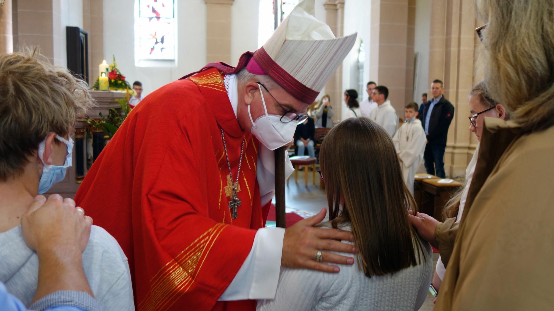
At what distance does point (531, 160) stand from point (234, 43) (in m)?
14.6

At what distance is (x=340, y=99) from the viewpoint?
14.4m

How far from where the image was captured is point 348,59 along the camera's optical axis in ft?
43.2

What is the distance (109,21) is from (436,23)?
32.1 feet

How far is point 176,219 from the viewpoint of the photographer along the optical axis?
1394 millimetres

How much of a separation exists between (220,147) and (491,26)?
112cm

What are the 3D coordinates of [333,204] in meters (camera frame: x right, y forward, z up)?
(0.17, 1.45, -0.15)

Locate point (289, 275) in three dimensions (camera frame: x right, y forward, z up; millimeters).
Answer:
(37, 1350, -338)

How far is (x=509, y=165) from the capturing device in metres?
0.79

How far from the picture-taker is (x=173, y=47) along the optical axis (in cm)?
1507

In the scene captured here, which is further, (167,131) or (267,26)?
(267,26)

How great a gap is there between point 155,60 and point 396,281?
14.5 meters

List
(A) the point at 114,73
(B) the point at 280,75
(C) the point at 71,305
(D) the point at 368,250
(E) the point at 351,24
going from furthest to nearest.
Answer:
(E) the point at 351,24
(A) the point at 114,73
(B) the point at 280,75
(D) the point at 368,250
(C) the point at 71,305

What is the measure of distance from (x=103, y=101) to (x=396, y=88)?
714cm

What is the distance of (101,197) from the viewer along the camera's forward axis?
161cm

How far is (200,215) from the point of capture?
143cm

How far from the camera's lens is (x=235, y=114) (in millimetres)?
1865

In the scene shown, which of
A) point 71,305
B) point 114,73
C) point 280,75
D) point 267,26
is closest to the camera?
point 71,305

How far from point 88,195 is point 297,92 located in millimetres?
831

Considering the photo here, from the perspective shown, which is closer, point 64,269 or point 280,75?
point 64,269

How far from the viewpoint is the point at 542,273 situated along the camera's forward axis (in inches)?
29.5

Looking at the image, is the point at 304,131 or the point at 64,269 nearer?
the point at 64,269

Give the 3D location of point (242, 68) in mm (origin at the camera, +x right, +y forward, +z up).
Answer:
(-140, 1934, 351)
